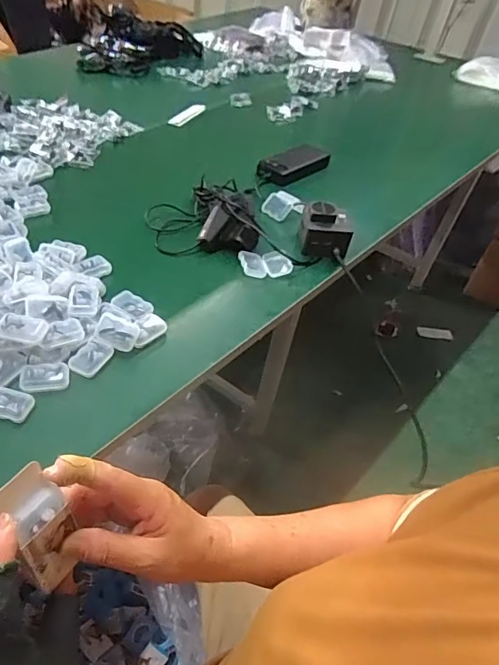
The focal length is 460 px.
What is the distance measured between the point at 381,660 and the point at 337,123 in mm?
1424

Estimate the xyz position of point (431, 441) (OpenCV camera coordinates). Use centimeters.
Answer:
(53.1, 34.3, 142.7)

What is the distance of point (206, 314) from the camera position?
2.214 feet

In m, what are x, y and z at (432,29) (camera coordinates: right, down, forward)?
(0.564, -0.938, 1.834)

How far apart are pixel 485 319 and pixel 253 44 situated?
49.41 inches

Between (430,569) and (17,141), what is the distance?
1.038 m

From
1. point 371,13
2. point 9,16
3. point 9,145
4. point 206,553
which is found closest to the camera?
point 206,553

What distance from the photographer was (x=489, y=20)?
1.834 metres

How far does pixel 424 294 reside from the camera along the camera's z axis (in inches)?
80.83

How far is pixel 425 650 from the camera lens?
188 mm

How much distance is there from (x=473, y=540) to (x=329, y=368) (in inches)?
54.84

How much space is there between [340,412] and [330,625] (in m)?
1.299

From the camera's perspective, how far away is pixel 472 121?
5.080 ft

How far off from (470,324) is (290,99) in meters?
1.092

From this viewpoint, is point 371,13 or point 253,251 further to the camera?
point 371,13

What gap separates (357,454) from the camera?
1379mm

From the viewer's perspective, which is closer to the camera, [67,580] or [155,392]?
[67,580]

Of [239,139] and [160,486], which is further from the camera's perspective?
[239,139]

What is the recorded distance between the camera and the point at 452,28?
1.808m

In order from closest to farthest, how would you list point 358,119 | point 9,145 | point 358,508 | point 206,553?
point 206,553 → point 358,508 → point 9,145 → point 358,119

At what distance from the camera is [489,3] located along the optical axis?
1.786 metres

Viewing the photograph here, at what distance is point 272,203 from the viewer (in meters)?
0.888

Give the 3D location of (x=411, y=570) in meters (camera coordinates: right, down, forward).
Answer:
(0.085, 0.126, 0.237)
